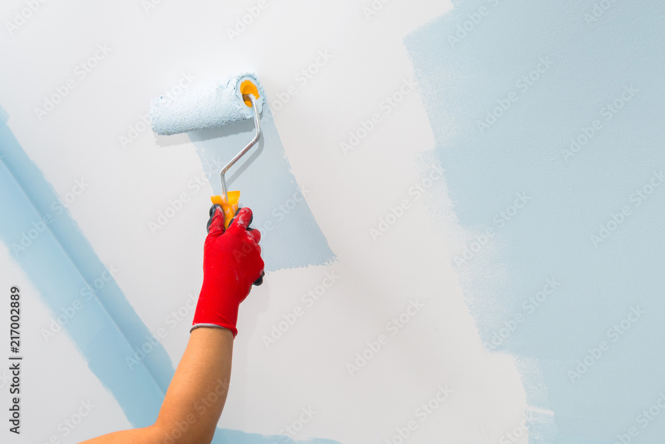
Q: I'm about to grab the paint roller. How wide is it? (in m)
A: 0.214m.
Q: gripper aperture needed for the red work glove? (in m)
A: 0.087m.
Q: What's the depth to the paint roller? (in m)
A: 0.752m.
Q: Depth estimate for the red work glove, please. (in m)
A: 0.730m.
